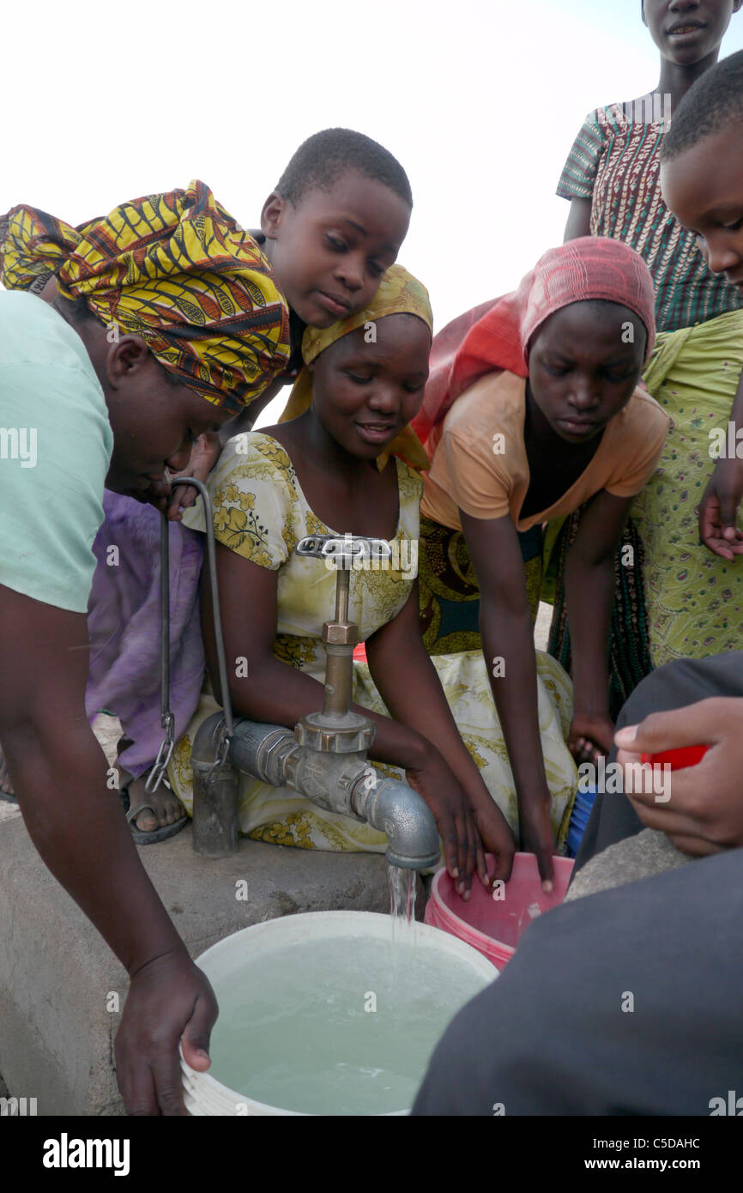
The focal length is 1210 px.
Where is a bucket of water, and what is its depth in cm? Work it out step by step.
Position in the image: (329, 1014)
Edge pixels: (181, 1067), (482, 959)
Span in pixels = sqrt((482 - 181)**2 + (1067 - 959)**2) = 320 px
True span ~ 32.5 cm
Depth = focal length * true span / span in pixels = 1210 * 32.5 / 320 = 122.9 cm
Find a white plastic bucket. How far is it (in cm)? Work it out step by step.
Position in the image: (283, 938)
Edge pixels: (180, 1060), (424, 923)
Span in pixels = sqrt((424 - 180)**2 + (1060 - 923)**2) = 280 px
True span ~ 28.4 cm
Depth = focal length * true span / span in pixels = 1210 * 28.4 / 280 = 122.7 cm
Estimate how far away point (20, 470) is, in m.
1.015
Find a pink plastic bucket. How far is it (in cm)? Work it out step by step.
Position in the image: (492, 911)
Edge pixels: (433, 927), (569, 881)
Span in pixels = sqrt((569 - 433)**2 + (927 - 881)**2) = 144 px
True span ~ 17.9 cm
Depth = focal length * true span / span in pixels = 1210 * 17.9 / 144 = 150.4 cm
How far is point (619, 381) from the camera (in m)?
1.588
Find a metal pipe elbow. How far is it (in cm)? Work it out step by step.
Position in the image: (400, 822)
Edge pixels: (366, 783), (434, 865)
Span in pixels = sqrt((434 - 366)**2 + (865 - 783)**2) = 107 px
True span ~ 11.2 cm
Depth = focal length * true span / span in pixels = 1210 * 11.2 / 107 = 126.7 cm
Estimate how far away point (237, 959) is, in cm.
122.2
